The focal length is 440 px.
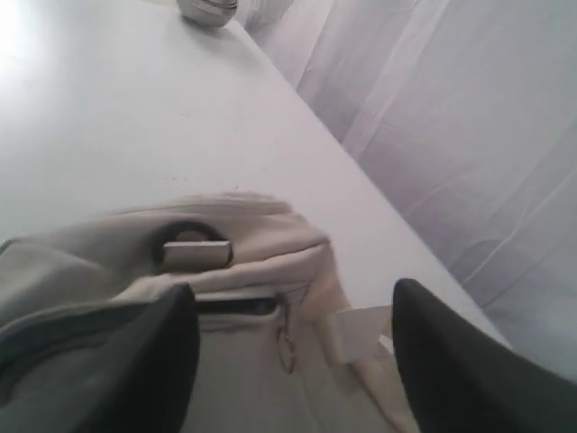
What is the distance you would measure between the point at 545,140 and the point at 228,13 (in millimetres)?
643

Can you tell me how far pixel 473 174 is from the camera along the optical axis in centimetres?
76.1

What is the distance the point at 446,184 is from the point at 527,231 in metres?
0.153

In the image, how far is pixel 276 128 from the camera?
0.806m

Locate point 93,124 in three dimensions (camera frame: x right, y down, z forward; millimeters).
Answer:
(-255, -96, 588)

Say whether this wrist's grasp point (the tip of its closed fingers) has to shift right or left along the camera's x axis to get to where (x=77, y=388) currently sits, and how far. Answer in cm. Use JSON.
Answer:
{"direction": "left", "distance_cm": 3.6}

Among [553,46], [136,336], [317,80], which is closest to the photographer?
[136,336]

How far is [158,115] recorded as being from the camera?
66.7cm

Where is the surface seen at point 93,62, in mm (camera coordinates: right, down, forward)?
(-300, -207, 693)

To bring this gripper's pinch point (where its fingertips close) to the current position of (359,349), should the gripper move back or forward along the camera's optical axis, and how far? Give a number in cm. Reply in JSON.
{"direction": "forward", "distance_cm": 26.4}

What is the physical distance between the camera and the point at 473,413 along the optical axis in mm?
73

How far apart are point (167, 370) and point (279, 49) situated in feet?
3.611

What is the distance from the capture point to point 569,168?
653 millimetres

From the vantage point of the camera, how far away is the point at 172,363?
0.099m

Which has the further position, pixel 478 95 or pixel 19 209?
pixel 478 95

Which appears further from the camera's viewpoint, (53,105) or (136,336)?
(53,105)

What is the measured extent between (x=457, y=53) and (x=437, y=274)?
38.5 cm

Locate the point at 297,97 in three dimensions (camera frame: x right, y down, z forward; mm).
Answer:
(20, -211, 948)

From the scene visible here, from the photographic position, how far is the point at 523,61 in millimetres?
696

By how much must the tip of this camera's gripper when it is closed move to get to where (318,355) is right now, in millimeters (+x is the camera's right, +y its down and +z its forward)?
(25, 104, 264)

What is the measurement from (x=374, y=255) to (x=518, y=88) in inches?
13.77

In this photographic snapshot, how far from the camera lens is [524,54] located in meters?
0.694

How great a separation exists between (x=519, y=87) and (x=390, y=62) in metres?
0.260

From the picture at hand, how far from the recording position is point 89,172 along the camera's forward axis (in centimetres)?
52.3

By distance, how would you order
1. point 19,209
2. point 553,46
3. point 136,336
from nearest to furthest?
point 136,336 < point 19,209 < point 553,46

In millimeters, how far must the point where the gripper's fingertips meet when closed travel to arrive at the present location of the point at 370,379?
305

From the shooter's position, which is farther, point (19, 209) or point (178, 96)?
point (178, 96)
